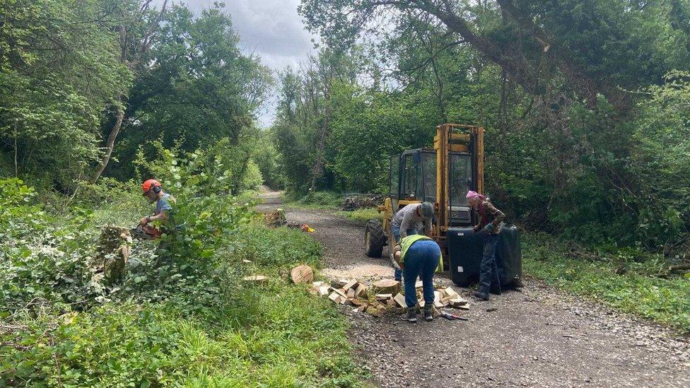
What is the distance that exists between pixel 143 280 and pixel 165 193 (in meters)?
1.25

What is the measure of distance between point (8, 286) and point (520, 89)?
13342mm

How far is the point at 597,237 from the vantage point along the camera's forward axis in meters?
10.2

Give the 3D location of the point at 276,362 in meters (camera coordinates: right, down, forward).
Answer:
(-0.66, 1.61, 3.93)

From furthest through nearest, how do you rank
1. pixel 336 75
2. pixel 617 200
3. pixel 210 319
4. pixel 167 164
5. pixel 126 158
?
pixel 336 75
pixel 126 158
pixel 617 200
pixel 167 164
pixel 210 319

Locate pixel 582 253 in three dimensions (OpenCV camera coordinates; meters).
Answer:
(5.52, 1.38, 9.59)

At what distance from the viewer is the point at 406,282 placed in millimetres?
5738

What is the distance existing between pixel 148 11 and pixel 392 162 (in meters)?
18.9

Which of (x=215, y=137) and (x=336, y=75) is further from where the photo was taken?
(x=336, y=75)

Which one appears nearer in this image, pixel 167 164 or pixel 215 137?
pixel 167 164

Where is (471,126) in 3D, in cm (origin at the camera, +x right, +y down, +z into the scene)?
(257, -136, 836)

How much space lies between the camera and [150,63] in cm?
2430

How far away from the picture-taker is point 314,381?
3721 millimetres

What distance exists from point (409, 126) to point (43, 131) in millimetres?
12315

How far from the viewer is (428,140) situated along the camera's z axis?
16328mm

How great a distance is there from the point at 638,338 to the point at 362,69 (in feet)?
58.5

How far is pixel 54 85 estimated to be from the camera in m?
12.3

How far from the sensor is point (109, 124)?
72.7ft

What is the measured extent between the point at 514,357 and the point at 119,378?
12.5 ft

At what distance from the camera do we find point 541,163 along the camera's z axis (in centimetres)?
1120

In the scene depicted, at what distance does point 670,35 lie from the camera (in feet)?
34.4

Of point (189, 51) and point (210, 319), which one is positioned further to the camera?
point (189, 51)

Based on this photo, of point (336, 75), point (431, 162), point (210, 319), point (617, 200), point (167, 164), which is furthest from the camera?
point (336, 75)
